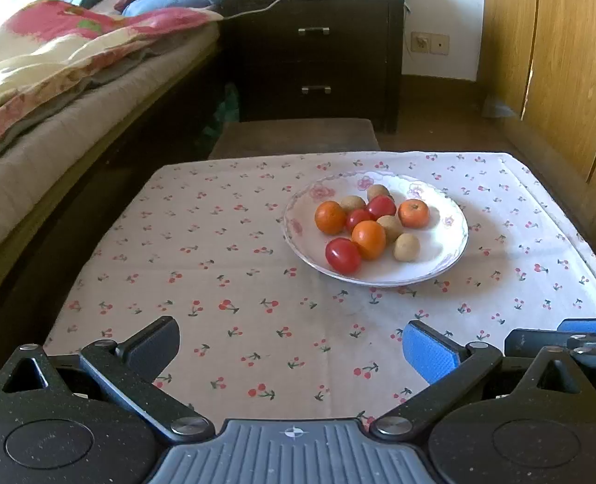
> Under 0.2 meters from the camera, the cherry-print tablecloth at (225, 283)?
no
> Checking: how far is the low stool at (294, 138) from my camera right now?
around 0.569 meters
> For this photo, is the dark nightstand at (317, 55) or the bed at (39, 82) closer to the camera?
the bed
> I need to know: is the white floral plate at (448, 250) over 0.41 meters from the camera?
no
